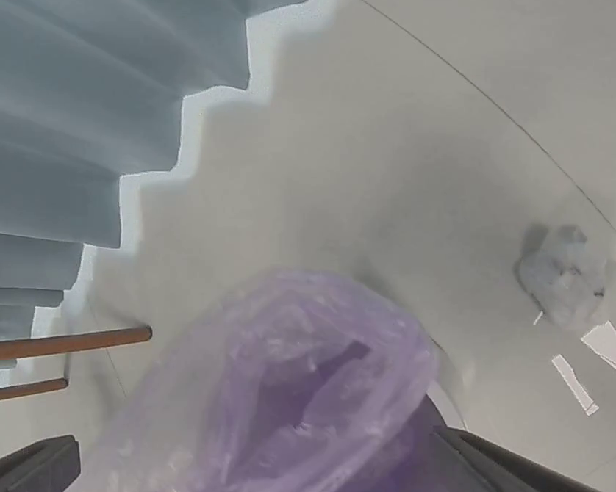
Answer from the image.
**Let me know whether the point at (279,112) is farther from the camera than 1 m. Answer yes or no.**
no

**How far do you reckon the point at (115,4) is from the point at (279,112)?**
0.293 m

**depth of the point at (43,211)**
0.550 m

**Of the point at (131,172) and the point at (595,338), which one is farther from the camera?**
the point at (131,172)

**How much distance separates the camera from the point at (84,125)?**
0.475 m

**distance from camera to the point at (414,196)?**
0.487 m

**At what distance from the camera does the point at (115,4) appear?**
0.370 m

